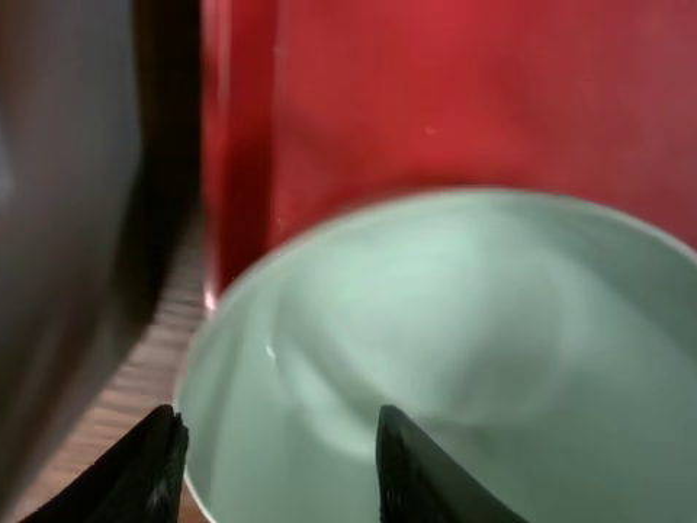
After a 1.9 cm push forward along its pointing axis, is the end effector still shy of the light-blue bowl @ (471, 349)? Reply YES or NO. YES
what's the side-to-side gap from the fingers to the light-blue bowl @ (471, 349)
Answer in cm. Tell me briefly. About 5.8 cm right, I think.
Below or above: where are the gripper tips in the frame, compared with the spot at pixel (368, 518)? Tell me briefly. The gripper tips appear above the spot at pixel (368, 518) in the frame.
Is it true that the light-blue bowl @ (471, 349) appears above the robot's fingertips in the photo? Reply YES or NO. YES.
